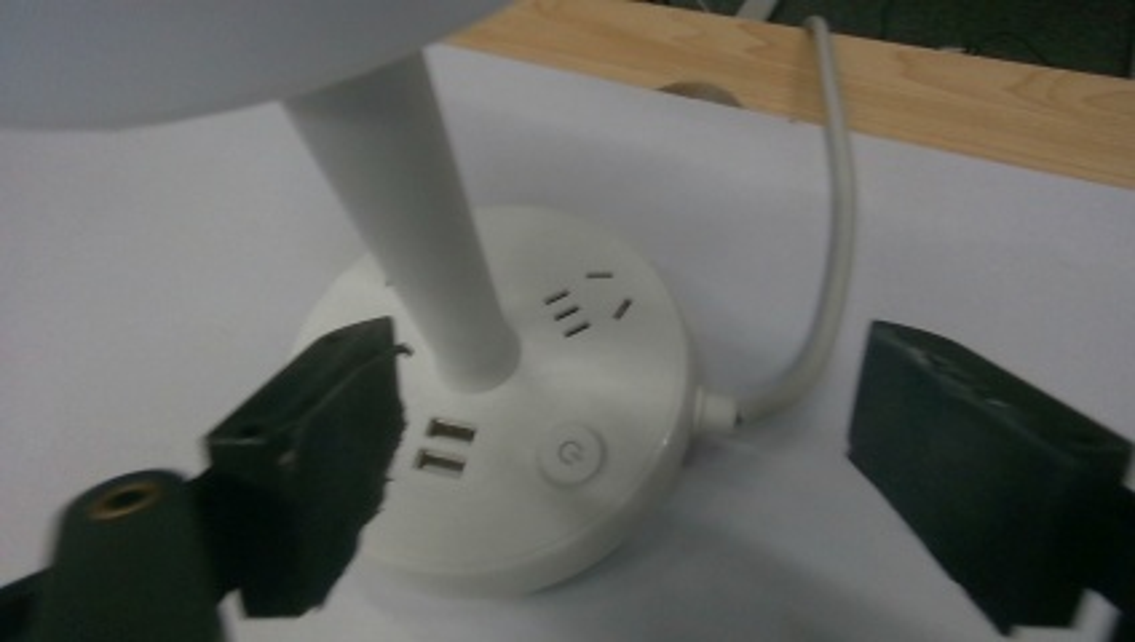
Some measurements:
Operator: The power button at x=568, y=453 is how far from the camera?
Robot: 143 mm
